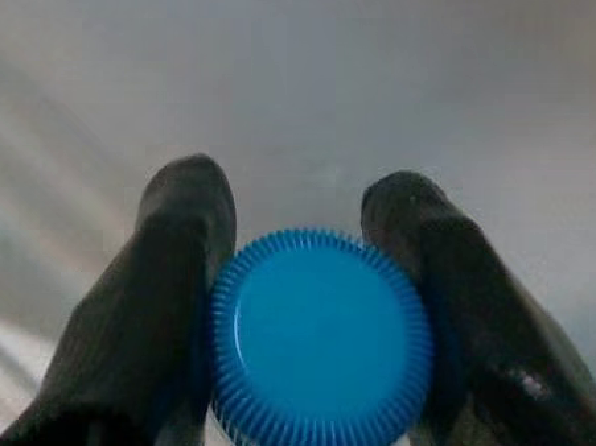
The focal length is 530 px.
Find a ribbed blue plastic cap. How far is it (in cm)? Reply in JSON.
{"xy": [321, 350], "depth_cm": 6.5}
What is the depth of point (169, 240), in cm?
6.9
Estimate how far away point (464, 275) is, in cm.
6.5
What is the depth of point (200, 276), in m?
0.067
